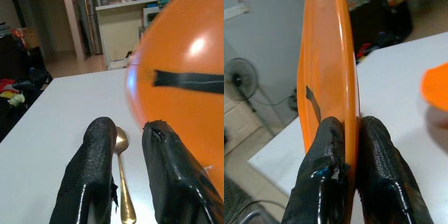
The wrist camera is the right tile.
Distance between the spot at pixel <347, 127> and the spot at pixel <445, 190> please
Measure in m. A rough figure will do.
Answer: 0.21 metres
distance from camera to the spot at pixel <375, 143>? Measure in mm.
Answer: 68 millimetres
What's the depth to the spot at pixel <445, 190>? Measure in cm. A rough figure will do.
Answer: 22 centimetres
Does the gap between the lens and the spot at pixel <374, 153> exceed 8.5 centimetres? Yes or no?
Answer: no
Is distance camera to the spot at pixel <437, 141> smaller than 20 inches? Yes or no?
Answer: yes
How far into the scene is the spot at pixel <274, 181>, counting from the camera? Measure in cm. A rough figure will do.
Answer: 38 centimetres
